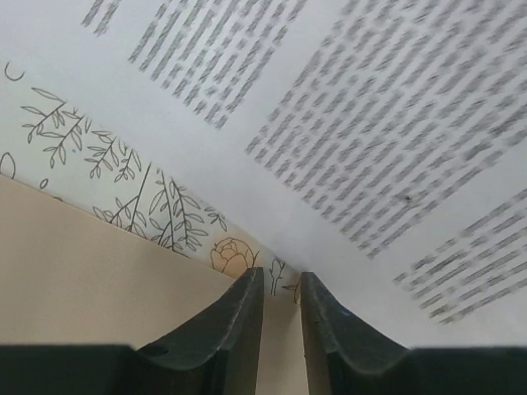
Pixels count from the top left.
- Quick one: fingertip distance to the sheet at (x=409, y=139)?
- 6.8 cm
